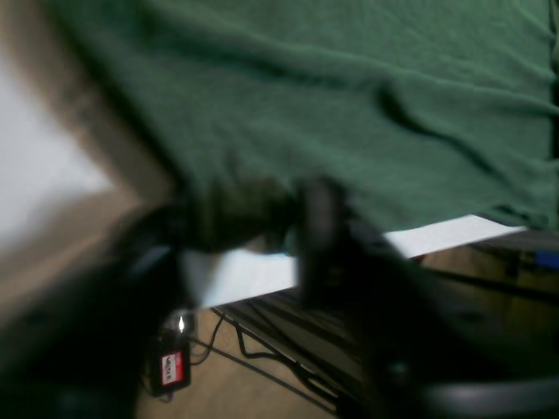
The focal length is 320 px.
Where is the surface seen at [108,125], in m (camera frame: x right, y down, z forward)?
(-0.049, -0.024, 0.087)

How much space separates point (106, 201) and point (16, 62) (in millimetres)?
40

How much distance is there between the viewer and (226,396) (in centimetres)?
98.8

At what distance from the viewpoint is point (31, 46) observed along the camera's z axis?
75mm

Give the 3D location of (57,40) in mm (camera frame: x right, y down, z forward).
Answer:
(-58, -44, 78)

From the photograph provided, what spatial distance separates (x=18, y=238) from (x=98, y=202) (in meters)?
0.021

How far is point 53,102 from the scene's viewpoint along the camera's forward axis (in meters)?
0.078

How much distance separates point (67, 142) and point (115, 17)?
0.119ft

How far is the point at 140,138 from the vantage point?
0.089 meters

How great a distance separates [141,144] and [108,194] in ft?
0.057

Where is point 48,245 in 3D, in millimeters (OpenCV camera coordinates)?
(-62, 10, 80)

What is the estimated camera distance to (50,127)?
78 millimetres

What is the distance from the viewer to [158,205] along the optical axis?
0.092 metres

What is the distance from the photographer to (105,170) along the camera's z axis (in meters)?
0.087

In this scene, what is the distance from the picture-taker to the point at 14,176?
7.4cm

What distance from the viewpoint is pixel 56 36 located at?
78 millimetres

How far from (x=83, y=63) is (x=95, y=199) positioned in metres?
0.037
